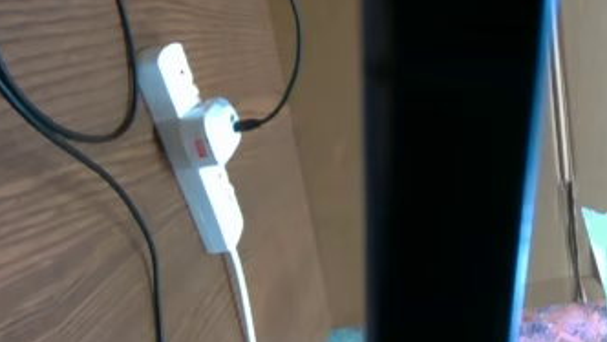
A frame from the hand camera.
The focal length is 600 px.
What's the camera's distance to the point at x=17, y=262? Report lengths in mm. about 372 mm
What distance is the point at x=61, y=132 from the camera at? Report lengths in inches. about 16.7 in
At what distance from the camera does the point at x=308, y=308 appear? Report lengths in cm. about 92.7 cm
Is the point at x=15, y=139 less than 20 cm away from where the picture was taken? no
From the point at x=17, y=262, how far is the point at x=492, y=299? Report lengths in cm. about 37.2 cm
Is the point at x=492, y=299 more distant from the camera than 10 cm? no
